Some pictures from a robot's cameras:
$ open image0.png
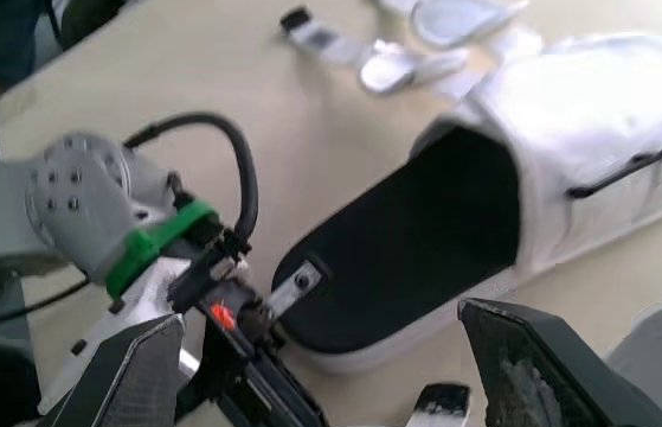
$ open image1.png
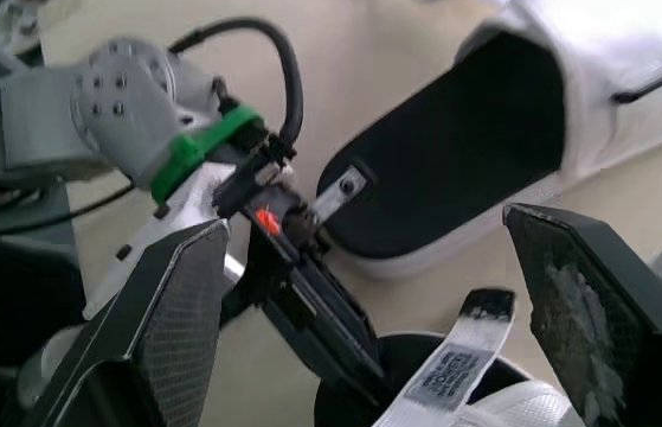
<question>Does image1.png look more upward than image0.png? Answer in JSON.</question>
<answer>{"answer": "no"}</answer>
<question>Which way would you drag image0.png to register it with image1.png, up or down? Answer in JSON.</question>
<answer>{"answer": "up"}</answer>
